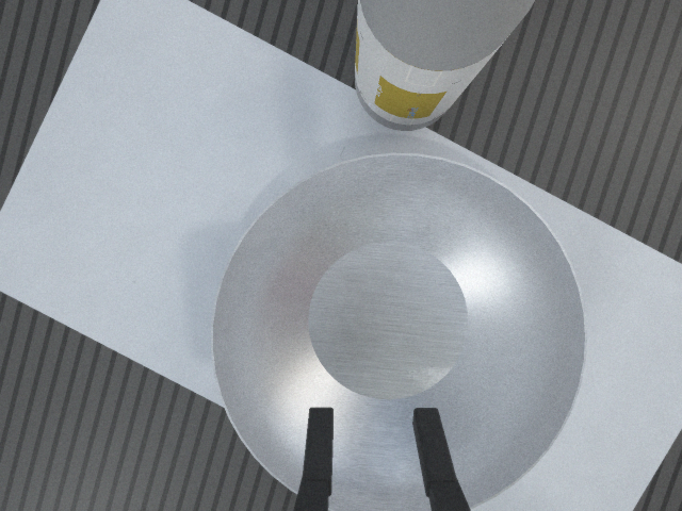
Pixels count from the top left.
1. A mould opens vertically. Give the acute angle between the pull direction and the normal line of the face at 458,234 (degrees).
37 deg
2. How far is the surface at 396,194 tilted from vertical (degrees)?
46 deg
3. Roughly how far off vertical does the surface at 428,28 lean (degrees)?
30 deg
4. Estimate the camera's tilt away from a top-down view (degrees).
3 deg
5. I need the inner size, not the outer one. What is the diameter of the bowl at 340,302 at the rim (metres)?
0.186 m
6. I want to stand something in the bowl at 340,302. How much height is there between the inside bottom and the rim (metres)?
0.050 m
